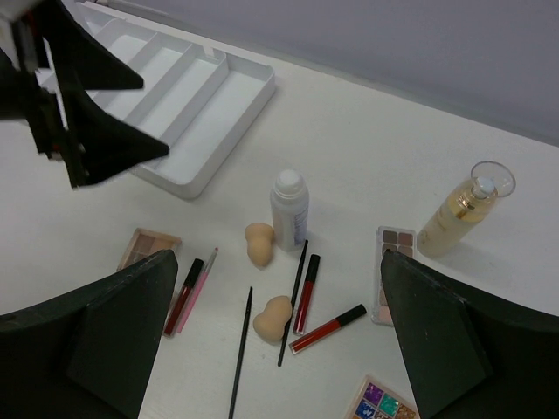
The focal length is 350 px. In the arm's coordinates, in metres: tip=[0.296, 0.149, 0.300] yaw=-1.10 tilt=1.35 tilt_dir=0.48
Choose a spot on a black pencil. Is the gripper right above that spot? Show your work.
Black pencil: pixel (249, 301)
Spot straight below the gripper: (286, 344)
Gap right in the image ~ -0.047 m
Gap up in the image ~ 0.051 m
Image right, in the arm's axes = (cos(yaw), sin(yaw)) = (cos(-1.10), sin(-1.10)) = (0.454, -0.891)
Image up, in the arm's axes = (-sin(yaw), cos(yaw)) = (0.891, 0.454)
Move = gap right * image right + gap up * image up = -0.047 * (0.454, -0.891) + 0.051 * (0.891, 0.454) = (0.024, 0.065) m
Target = tip + move = (0.296, 0.149) + (0.024, 0.065) = (0.320, 0.214) m
Distance to move = sqrt(0.024**2 + 0.065**2) = 0.069 m
Lined up (within 0.02 m)? 0.069 >= 0.02, so no
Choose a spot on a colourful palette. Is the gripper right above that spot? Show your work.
Colourful palette: pixel (376, 401)
Spot straight below the gripper: (286, 344)
Gap right in the image ~ 0.098 m
Gap up in the image ~ -0.060 m
Image right, in the arm's axes = (cos(yaw), sin(yaw)) = (cos(-1.10), sin(-1.10)) = (0.454, -0.891)
Image up, in the arm's axes = (-sin(yaw), cos(yaw)) = (0.891, 0.454)
Move = gap right * image right + gap up * image up = 0.098 * (0.454, -0.891) + (-0.060) * (0.891, 0.454) = (-0.009, -0.115) m
Target = tip + move = (0.296, 0.149) + (-0.009, -0.115) = (0.287, 0.034) m
Distance to move = sqrt((-0.009)**2 + (-0.115)**2) = 0.115 m
Lined up (within 0.02 m)? 0.115 >= 0.02, so no
